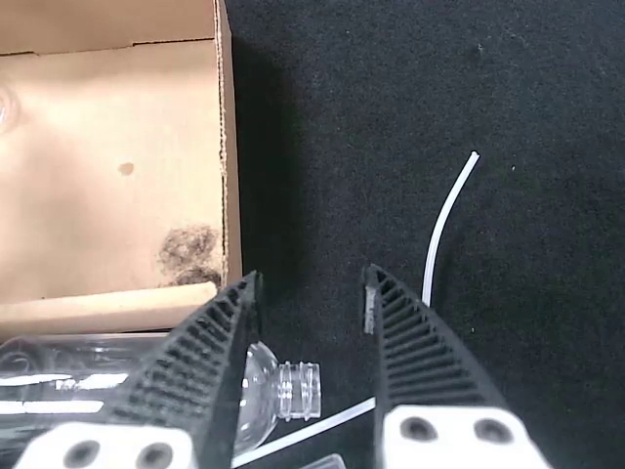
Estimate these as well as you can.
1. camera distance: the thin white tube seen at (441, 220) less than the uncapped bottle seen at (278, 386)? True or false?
false
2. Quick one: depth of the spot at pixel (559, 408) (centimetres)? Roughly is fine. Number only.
17
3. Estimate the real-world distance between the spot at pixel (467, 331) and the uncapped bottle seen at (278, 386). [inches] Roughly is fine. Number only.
3
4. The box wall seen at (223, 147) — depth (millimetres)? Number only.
159
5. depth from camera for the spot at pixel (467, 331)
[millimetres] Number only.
181
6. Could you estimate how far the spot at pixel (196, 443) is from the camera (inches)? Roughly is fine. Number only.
3
